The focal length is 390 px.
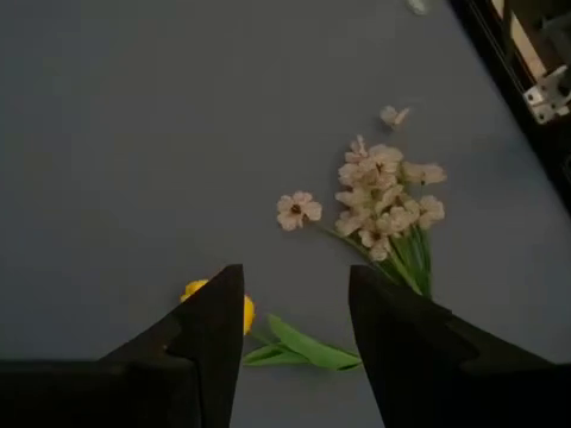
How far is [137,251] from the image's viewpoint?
23.7 centimetres

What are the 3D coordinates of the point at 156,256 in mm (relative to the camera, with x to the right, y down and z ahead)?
(-83, 27, 243)

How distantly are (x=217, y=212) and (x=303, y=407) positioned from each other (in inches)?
5.90

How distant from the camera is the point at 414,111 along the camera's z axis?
436 millimetres

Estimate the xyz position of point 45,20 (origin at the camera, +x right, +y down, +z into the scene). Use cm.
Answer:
(-15.9, -12.9, 24.6)

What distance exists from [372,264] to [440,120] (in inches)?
8.71

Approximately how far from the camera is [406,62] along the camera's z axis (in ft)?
1.49

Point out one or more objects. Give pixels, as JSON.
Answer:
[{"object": "yellow tulip", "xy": [249, 313]}]

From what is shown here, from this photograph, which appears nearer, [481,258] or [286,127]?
[286,127]

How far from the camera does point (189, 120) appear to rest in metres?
0.28

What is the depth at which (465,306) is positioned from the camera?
390 mm

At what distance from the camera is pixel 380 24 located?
44.8 cm

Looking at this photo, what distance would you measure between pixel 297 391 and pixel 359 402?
57 millimetres

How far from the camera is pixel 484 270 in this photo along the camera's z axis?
0.42 metres

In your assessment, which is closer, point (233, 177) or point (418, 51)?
point (233, 177)

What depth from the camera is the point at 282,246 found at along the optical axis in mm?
295

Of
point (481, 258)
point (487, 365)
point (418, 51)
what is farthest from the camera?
point (418, 51)

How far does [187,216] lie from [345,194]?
0.14 meters
